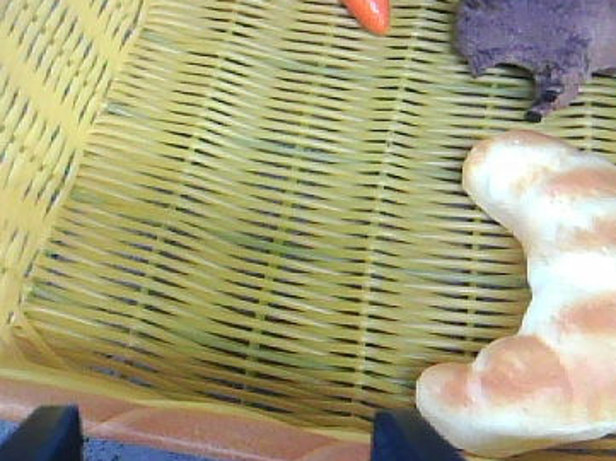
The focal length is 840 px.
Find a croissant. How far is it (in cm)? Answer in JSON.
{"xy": [613, 315], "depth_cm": 23.9}
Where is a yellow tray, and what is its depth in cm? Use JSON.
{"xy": [157, 198], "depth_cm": 30.0}
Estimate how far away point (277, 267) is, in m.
0.288
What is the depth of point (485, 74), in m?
0.327
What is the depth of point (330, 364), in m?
0.271
